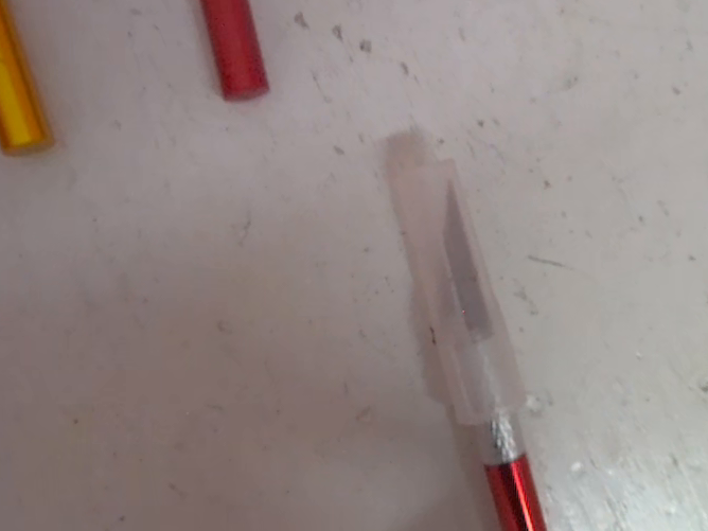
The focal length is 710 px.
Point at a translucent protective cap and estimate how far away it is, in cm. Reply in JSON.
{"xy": [470, 335], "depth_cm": 12.1}
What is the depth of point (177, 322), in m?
0.12
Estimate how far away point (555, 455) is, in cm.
12.8
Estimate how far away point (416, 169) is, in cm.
12.2
